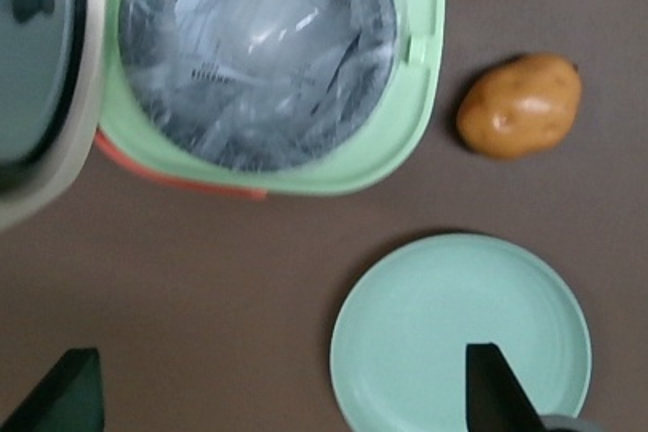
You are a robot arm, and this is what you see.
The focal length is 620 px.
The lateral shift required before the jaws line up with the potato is 13.9 centimetres to the right.
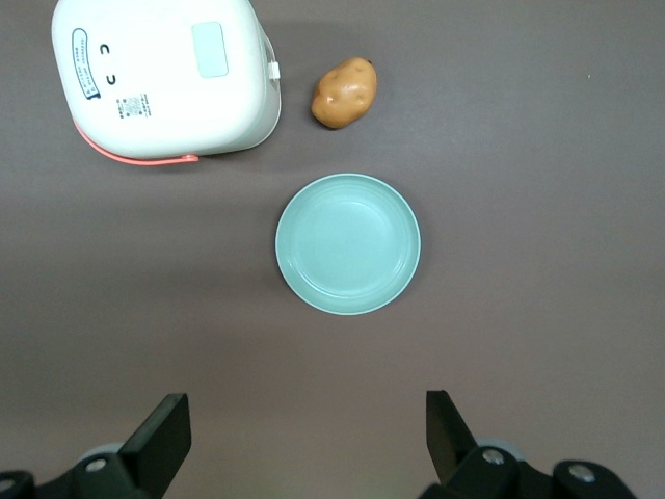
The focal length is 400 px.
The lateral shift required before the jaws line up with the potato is 1.8 centimetres to the right.
